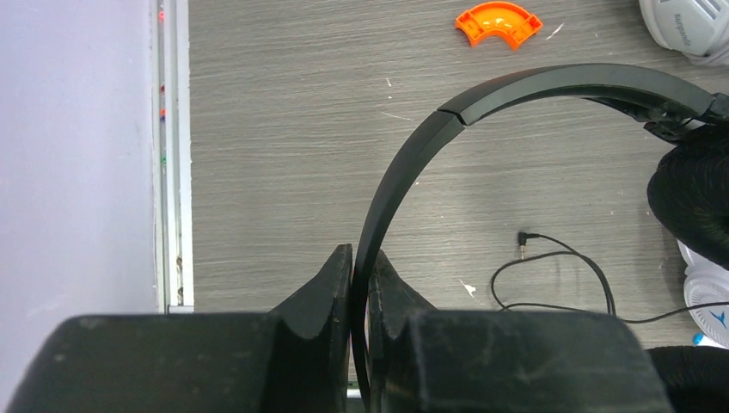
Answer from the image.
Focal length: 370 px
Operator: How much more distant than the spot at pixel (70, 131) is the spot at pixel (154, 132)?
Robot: 10.4cm
